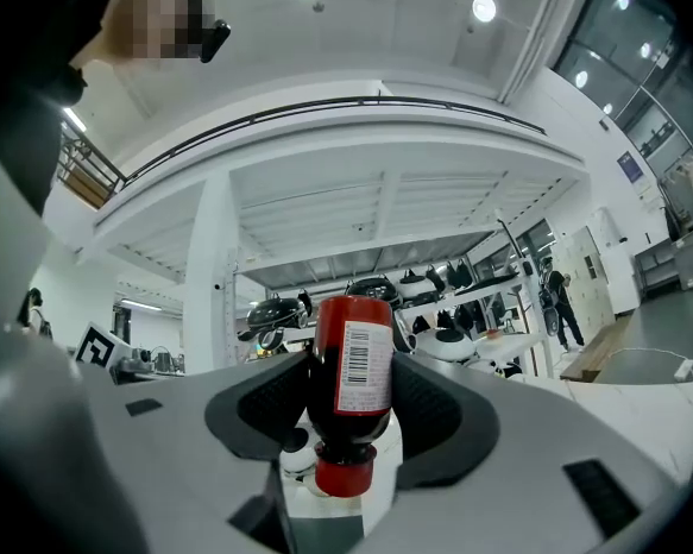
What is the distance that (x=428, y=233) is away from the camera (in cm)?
103.8

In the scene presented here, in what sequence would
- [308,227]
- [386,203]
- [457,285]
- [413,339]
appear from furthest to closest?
[308,227], [386,203], [457,285], [413,339]

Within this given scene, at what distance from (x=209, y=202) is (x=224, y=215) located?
6.62 inches

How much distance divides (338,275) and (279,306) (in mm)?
586

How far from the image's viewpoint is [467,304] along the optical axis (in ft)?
4.905

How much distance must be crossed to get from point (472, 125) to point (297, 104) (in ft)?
6.612

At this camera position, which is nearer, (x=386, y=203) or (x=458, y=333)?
(x=458, y=333)

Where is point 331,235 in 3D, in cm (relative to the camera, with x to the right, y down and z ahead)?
(-25.1, -66.0, 285.1)

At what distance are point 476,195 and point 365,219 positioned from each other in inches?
73.03

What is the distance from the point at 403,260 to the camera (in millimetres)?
1443

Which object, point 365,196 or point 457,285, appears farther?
point 365,196

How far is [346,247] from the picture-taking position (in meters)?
1.028

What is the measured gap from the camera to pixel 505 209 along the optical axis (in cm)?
288.0

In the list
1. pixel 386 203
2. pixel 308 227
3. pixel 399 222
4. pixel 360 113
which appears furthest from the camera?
pixel 399 222

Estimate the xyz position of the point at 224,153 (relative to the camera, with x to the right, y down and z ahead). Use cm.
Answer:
(-106.5, -104.7, 119.4)

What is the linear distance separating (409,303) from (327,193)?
1562mm

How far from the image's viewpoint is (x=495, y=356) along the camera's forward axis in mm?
849

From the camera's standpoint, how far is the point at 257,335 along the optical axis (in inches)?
34.49

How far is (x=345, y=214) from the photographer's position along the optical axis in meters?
2.391

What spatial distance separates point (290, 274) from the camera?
4.149 feet

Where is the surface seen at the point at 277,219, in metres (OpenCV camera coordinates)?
(-0.895, -0.740, 2.191)

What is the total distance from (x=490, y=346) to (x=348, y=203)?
6.850ft

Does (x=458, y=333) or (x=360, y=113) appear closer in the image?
(x=458, y=333)
